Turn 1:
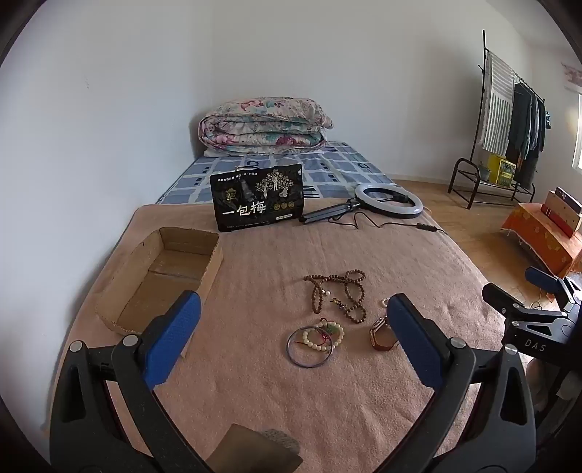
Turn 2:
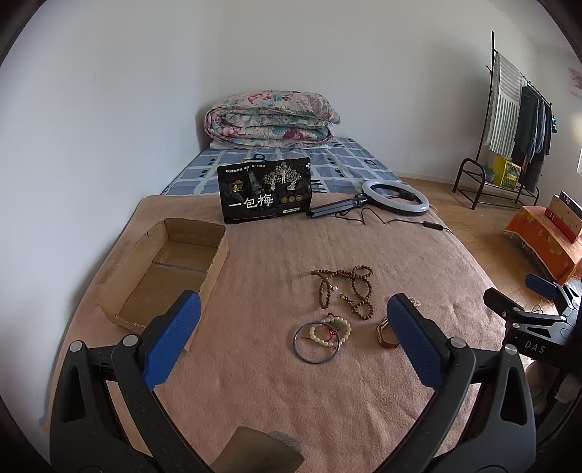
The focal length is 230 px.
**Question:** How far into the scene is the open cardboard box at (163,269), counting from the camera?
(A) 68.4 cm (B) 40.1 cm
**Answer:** (B)

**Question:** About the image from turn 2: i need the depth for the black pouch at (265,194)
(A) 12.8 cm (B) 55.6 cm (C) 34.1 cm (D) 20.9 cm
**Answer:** (B)

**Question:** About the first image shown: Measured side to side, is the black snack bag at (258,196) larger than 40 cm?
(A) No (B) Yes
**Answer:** (A)

